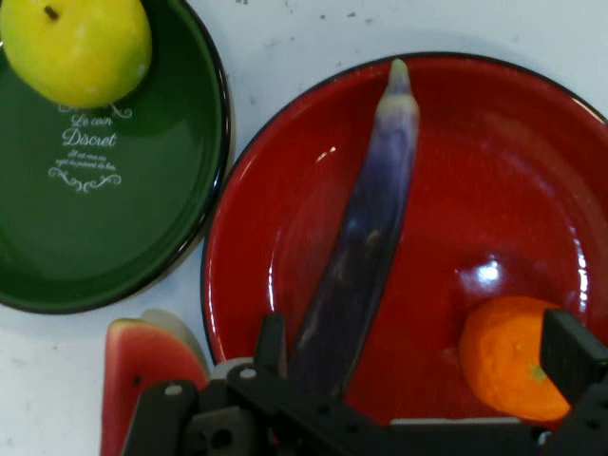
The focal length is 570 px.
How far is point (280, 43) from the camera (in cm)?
36.3
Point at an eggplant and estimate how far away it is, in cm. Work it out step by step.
Pixel: (366, 228)
Edge pixels: (344, 223), (396, 241)
Span in pixels = √((396 - 344)² + (241 - 223)²) = 55 px
Actual span ≈ 2.9 cm
Depth = focal length × actual span / span in pixels = 570 × 2.9 / 55 = 30.1 cm
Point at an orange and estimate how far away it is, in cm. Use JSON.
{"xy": [503, 357], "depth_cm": 27.0}
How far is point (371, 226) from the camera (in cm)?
30.1
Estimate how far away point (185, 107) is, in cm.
36.6
